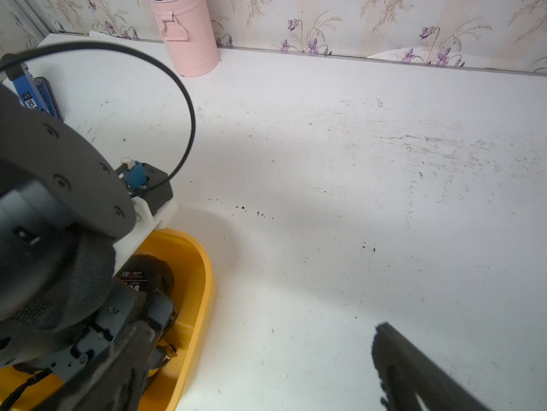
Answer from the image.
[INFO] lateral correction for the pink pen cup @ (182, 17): Left.
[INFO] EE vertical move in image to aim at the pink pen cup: Up.
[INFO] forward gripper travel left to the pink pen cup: 380 mm.
